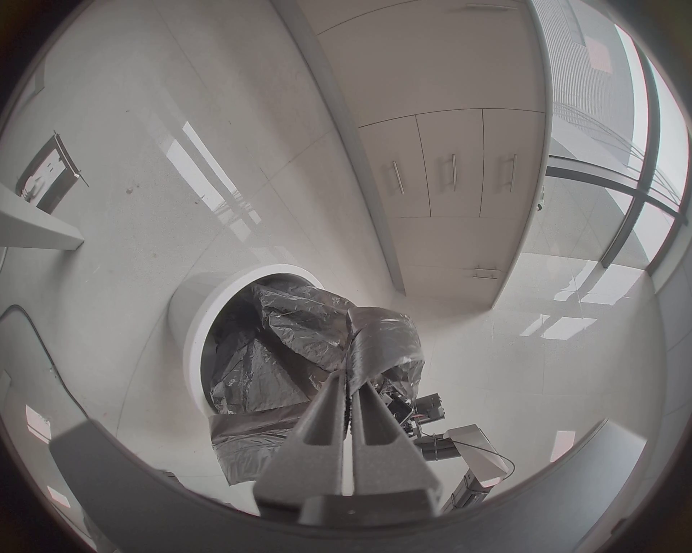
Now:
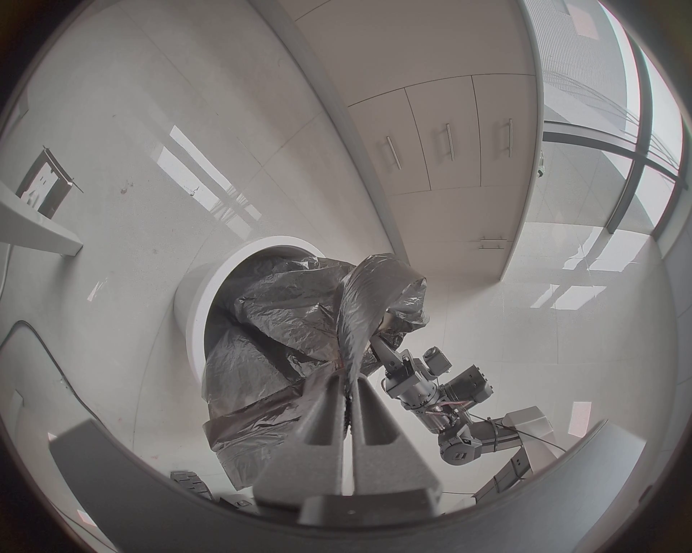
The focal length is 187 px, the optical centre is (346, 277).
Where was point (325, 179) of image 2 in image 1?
[328, 197]
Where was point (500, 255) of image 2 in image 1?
[493, 284]
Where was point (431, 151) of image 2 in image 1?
[435, 180]
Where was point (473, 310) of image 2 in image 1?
[462, 335]
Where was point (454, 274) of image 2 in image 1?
[446, 299]
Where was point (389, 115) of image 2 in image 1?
[397, 140]
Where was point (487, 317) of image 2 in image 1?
[475, 343]
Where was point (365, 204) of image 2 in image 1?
[365, 224]
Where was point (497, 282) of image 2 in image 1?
[489, 310]
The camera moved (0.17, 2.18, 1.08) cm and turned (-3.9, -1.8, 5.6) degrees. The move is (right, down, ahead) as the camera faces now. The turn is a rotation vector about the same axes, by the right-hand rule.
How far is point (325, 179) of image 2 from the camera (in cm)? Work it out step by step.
In image 1: (328, 197)
Lens distortion: too large to triangulate
Depth by eye ≈ 64.6 cm
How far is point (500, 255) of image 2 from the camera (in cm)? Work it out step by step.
In image 1: (493, 284)
Lens distortion: too large to triangulate
Depth by eye ≈ 93.1 cm
